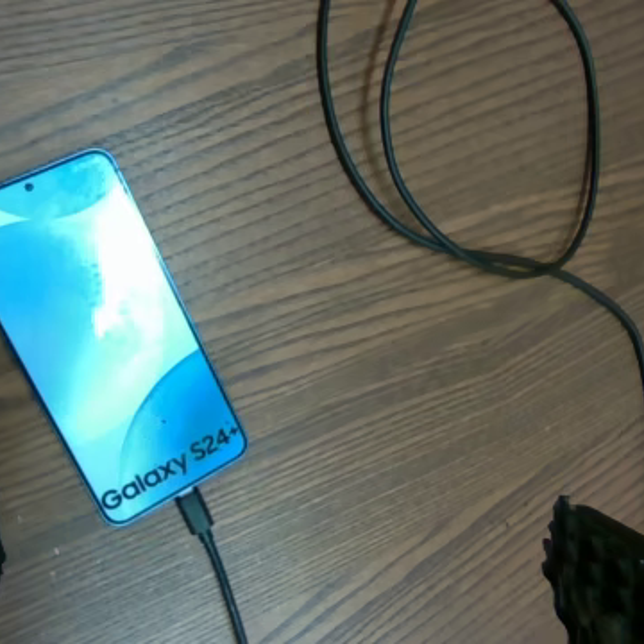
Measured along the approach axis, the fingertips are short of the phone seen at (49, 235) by 7 in.
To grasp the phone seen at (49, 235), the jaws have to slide left.
